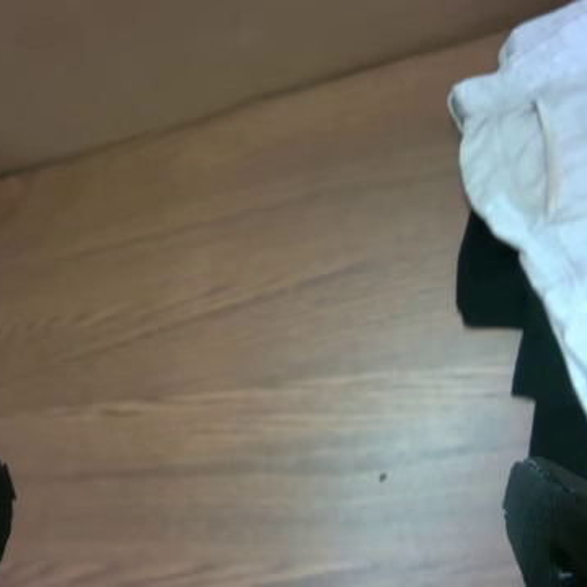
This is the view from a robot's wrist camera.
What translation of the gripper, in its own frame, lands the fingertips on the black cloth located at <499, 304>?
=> Shift 9 in right, 6 in down and 14 in forward.
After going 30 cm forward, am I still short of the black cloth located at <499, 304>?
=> yes
